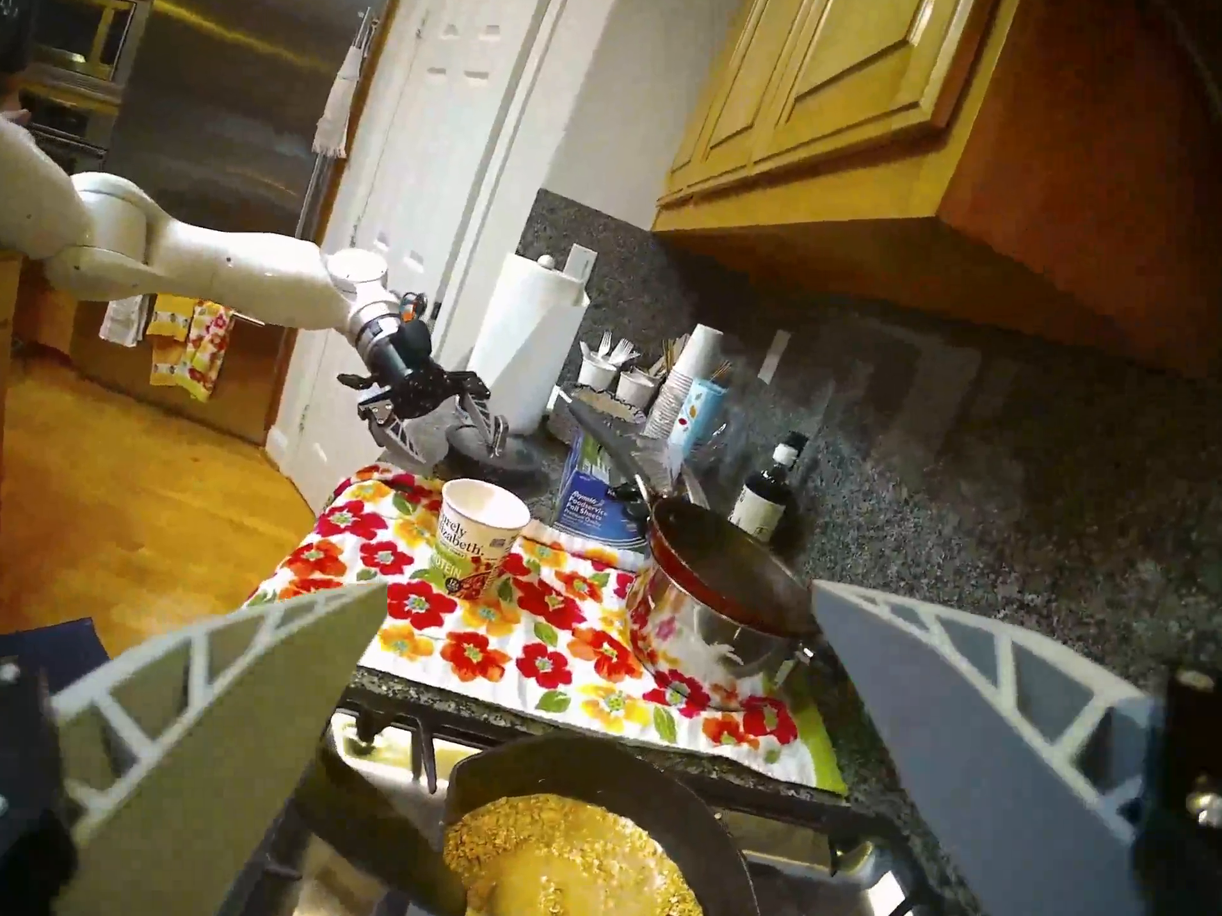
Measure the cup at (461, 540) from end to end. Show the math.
Physical span ≈ 10.6 cm
Opposite edges: (440, 575), (496, 486)
Apparent span = sqrt((496 - 440)^2 + (575 - 486)^2) = 105 px
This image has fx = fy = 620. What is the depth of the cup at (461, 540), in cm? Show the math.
Distance = focal length * physical span / apparent span = 620 * 10.6 / 105 = 62.6 cm
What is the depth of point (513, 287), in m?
1.052
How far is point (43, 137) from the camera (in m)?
2.059
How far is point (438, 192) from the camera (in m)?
1.854
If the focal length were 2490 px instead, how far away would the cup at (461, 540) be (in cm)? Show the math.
Distance = focal length * physical span / apparent span = 2490 * 10.6 / 105 = 251.4 cm
